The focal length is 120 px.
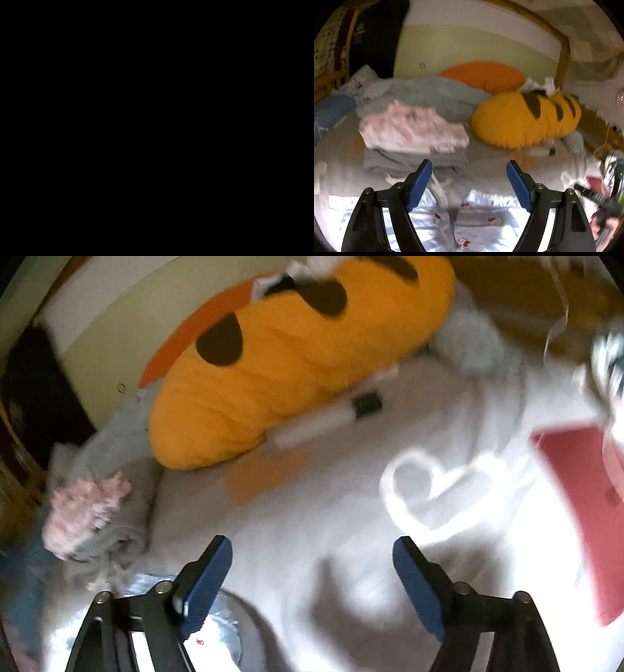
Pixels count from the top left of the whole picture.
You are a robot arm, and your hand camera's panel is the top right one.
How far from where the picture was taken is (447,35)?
0.630 m

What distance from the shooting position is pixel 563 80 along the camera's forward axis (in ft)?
2.843

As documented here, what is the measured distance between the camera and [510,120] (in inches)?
14.56

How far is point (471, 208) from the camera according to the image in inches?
8.03

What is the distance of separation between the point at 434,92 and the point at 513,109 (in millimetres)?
401

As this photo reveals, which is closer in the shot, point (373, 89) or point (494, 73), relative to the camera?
point (373, 89)

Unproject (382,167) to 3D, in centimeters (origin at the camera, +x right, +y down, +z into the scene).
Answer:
(-21.8, 9.6, 23.5)

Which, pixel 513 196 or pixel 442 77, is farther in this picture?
pixel 442 77

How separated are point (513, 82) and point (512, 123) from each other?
1.522 feet

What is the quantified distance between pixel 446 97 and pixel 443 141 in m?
0.383

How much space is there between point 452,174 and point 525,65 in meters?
1.012

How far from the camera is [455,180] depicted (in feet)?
0.946

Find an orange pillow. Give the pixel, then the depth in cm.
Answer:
(484, 75), 68.6 cm

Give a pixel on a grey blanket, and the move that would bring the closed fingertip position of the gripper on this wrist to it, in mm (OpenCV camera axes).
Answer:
(422, 94), offset (-227, -207, 415)

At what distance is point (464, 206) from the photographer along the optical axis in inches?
8.31

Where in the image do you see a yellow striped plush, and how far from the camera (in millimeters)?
[525,120], 373 millimeters

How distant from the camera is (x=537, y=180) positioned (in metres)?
0.310

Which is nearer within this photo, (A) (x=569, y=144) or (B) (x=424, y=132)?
(B) (x=424, y=132)

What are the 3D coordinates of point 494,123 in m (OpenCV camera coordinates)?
(0.083, -0.018, 0.377)

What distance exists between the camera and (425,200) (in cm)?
21.9
